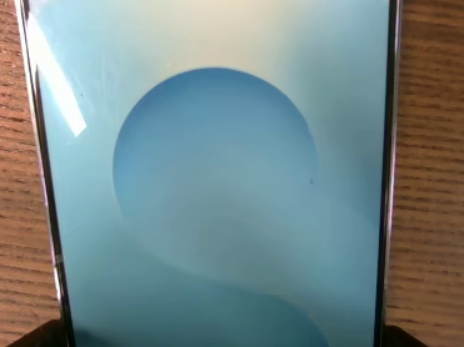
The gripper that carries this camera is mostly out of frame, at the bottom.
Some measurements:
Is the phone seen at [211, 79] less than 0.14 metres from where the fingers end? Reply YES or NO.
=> YES.
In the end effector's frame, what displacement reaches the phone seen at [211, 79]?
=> 0.002 metres to the left, 0.059 metres up, 0.008 metres forward.
